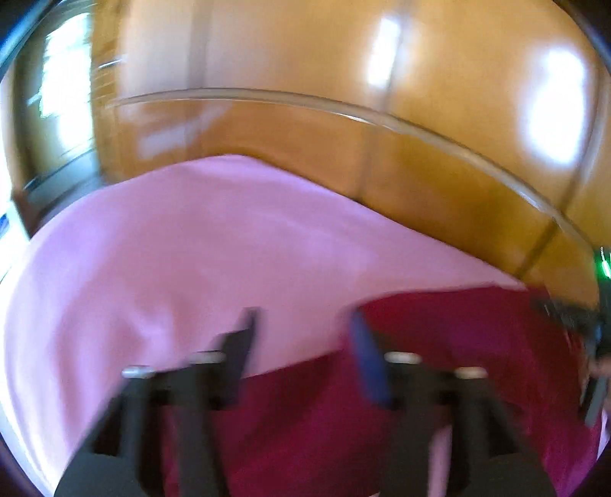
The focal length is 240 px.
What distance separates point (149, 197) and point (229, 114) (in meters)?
0.234

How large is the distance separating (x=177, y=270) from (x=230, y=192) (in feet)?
0.553

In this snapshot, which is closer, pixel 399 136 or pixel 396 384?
pixel 396 384

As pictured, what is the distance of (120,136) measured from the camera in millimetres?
552

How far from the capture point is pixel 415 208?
1.255 feet

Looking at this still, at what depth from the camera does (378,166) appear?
0.371m

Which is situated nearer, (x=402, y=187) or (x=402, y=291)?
(x=402, y=291)

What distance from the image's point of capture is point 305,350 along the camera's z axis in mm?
183

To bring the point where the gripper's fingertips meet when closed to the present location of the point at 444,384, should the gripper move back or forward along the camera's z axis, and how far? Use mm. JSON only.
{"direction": "back", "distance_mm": 68}

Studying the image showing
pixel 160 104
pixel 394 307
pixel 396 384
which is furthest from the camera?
pixel 160 104

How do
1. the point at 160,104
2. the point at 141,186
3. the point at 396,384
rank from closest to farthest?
the point at 396,384 → the point at 141,186 → the point at 160,104

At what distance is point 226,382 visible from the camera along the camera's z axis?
0.070m

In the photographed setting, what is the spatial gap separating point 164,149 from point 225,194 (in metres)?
0.373

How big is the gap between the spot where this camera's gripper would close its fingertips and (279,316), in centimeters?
8.1

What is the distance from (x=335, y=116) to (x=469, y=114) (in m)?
0.223

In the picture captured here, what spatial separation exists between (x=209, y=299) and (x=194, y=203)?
16.7 centimetres

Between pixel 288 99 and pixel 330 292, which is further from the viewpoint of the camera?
pixel 288 99

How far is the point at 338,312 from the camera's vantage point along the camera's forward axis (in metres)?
0.220

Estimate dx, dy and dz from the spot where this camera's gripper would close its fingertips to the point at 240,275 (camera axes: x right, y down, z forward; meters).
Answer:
(-0.066, -0.013, 0.101)

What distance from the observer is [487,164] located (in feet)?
0.913

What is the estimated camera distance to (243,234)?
0.279m

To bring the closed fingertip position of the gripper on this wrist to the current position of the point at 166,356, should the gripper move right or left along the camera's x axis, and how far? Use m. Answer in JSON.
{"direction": "left", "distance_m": 0.109}

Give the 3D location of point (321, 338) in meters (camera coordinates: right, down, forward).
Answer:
(0.014, 0.073, 0.195)

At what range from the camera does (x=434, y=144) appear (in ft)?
0.995

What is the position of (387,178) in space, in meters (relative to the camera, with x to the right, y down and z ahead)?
(0.141, -0.130, 0.377)

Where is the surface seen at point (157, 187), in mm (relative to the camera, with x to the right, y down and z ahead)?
(-237, -106, 312)

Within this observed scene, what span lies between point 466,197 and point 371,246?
0.202 m
